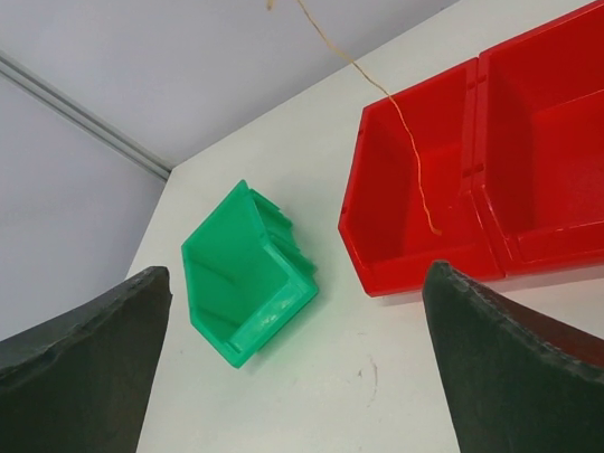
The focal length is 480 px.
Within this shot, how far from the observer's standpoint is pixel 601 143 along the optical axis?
0.361m

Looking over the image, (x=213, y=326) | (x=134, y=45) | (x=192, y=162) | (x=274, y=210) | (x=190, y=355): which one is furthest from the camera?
(x=192, y=162)

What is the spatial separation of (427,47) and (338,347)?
1.274ft

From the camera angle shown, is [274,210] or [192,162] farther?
[192,162]

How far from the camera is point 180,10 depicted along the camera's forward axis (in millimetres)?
724

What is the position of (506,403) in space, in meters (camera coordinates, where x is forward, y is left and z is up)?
(0.092, -0.039, -0.034)

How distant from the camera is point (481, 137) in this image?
1.131ft

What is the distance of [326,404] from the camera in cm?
42.4

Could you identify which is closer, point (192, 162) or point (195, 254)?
point (195, 254)

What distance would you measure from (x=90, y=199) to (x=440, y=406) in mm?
821

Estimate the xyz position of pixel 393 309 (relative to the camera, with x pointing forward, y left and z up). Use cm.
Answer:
(42.6, -8.0, -7.3)

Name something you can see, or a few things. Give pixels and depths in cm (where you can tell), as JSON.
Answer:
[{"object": "two-compartment red bin", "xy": [474, 167], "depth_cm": 33.5}, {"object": "hanging wire", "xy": [397, 106]}]

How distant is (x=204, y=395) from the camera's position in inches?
21.69

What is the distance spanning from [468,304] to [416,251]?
1.088 feet

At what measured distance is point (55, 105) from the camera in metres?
0.943

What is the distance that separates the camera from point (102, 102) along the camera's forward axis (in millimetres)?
937

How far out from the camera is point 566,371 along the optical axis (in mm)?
71

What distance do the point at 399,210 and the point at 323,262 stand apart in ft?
0.358
